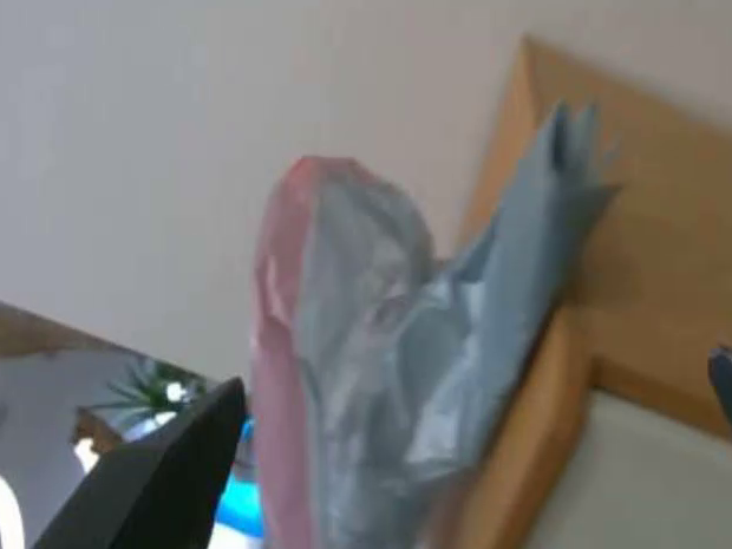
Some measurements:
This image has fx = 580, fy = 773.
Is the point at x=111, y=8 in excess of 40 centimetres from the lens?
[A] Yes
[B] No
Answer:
A
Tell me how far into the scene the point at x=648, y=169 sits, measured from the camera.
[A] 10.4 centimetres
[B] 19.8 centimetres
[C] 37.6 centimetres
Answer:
C
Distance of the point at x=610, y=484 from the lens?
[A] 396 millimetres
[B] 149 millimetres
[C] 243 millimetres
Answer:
C
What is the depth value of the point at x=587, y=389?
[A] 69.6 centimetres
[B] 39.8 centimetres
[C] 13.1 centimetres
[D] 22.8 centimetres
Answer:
D
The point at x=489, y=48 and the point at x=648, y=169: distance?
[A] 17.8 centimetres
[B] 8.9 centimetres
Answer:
A
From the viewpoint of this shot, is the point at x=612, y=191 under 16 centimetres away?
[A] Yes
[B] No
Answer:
B
